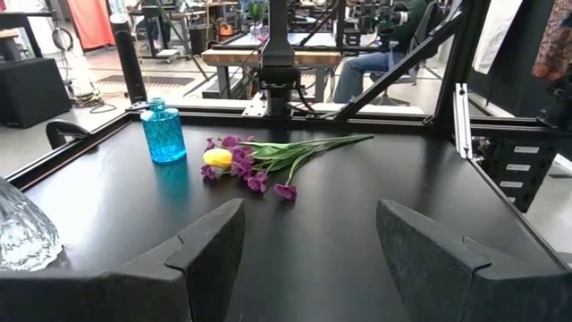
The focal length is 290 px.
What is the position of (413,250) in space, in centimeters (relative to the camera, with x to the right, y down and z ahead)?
(3.5, 2.4, 8.1)

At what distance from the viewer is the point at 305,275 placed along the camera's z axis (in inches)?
12.25

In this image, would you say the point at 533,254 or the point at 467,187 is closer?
the point at 533,254

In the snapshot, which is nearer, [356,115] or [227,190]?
[227,190]

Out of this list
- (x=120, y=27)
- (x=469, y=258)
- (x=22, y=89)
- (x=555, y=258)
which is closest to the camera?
(x=469, y=258)

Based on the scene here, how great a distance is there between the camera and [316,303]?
28.3cm

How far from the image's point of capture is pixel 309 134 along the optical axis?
0.626 meters

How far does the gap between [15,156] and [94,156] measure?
2.579 m

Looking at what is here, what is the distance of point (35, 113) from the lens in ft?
9.632

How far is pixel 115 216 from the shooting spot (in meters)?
0.396

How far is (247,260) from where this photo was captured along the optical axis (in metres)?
0.328

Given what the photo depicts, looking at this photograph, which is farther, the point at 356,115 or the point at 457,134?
the point at 356,115

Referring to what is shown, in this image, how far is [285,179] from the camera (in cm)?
47.4

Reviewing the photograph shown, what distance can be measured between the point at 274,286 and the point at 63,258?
0.247 metres

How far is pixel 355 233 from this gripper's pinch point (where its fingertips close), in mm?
275

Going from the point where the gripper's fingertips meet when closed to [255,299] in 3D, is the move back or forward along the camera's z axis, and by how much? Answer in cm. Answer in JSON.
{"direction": "forward", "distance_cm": 17.7}

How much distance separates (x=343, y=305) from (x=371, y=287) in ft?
0.123

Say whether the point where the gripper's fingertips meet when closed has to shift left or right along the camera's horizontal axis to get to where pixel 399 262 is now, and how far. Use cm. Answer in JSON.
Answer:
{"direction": "right", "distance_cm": 2.4}

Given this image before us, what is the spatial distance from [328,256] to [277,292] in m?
0.074

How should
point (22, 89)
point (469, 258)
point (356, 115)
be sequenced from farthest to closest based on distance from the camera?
point (22, 89)
point (356, 115)
point (469, 258)

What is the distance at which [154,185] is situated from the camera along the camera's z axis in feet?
1.514

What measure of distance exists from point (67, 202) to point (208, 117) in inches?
13.29

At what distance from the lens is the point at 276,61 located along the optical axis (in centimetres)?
57.6

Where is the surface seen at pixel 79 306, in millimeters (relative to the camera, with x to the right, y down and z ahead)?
(-26, 17, 35)

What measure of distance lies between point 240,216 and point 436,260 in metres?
0.058

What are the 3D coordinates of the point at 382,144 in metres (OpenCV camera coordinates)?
(0.190, -0.039, 0.583)

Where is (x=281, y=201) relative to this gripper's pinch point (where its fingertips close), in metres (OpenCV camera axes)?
(-0.019, 0.036, 0.313)
